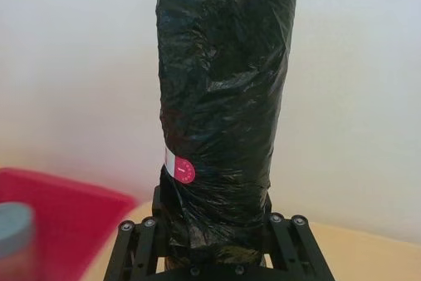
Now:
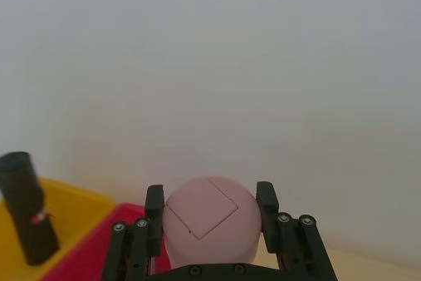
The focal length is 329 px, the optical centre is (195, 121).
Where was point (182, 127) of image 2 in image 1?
[78, 77]
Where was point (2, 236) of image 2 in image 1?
out of view
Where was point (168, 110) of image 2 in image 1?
[62, 57]
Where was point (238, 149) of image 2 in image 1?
[142, 102]
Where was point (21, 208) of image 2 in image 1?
out of view
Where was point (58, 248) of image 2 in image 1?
out of view
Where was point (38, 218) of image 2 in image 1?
out of view
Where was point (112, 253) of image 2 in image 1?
on the gripper
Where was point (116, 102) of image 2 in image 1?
out of view
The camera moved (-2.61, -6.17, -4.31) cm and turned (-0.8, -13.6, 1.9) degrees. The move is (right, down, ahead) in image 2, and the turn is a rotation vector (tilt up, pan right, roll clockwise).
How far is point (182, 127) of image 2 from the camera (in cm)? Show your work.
In image 1: (78, 77)
Lens distortion: small
With the camera's turn undone = (78, 77) rotated by (0.8, 13.6, -1.9) degrees = (159, 77)
Parallax in y = 77 - 127 = -50 px
Pixels from centre = 77 - 121 = -44 px
Depth = (focal length * move down - pixels from centre * move ahead) / parallax = (329 * (-6.17) - (-44) * (-4.31)) / (-50) = (-2029.93 - 189.64) / (-50) = -2219.57 / (-50) = 44.4 cm
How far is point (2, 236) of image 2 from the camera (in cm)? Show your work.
In image 1: out of view, so can't triangulate
Estimated depth: about 49.2 cm
